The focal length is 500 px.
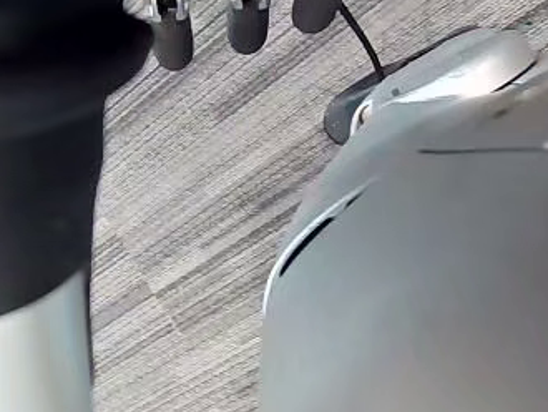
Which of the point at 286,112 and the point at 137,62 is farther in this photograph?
the point at 286,112

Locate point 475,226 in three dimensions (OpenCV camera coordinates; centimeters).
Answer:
(4.2, 0.4, 11.9)

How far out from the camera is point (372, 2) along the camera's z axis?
0.57 meters

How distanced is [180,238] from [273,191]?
0.15m

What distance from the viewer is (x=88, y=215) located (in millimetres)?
83

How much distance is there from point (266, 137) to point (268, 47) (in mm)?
110

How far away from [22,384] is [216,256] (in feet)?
1.98

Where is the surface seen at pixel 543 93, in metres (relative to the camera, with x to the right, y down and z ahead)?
(0.080, -0.035, 0.166)

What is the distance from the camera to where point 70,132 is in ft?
0.22

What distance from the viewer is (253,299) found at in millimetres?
680

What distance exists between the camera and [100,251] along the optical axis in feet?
2.35

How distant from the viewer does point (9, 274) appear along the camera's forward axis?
2.78 inches

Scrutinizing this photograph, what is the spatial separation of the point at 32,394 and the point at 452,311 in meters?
0.08

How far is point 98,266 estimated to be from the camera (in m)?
0.72

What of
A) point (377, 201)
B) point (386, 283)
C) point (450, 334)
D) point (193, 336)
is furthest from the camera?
point (193, 336)

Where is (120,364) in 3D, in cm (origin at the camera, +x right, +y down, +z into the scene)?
(-22.9, 23.6, 74.9)

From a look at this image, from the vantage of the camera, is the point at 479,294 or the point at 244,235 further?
the point at 244,235

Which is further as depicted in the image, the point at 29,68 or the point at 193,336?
the point at 193,336

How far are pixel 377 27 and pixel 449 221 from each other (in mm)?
497

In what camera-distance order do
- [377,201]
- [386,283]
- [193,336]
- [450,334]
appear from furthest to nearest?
[193,336], [377,201], [386,283], [450,334]

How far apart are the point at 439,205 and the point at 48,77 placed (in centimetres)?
10.4

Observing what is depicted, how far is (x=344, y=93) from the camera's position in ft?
1.96

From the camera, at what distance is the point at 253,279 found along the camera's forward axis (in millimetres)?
674
